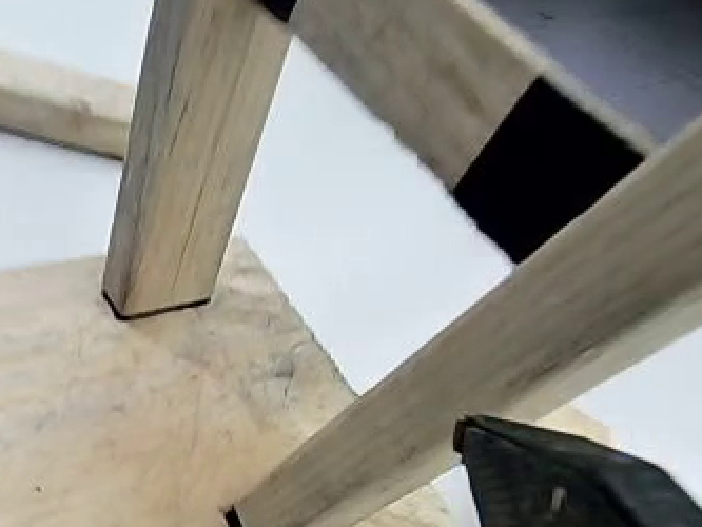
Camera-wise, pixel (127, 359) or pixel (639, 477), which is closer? pixel (639, 477)
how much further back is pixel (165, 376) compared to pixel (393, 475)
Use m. 0.064
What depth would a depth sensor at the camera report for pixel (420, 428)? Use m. 0.112
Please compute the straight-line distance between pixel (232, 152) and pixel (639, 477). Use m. 0.141
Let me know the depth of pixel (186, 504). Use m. 0.139
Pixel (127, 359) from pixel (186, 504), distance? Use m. 0.059
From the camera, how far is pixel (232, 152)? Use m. 0.185
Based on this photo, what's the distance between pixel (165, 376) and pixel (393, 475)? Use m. 0.090
